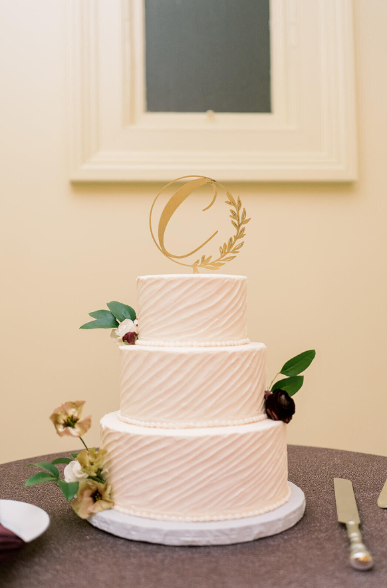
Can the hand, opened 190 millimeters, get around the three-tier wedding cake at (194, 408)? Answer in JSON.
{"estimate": false}

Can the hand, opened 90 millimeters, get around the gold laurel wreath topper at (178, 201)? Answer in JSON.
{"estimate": false}

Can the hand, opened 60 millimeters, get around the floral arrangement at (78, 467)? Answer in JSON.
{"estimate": false}

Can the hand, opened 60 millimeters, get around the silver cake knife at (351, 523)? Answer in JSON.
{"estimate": true}

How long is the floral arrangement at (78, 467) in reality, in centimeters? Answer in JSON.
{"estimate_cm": 15.6}

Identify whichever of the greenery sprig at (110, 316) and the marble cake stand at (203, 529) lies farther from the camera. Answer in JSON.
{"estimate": "greenery sprig"}

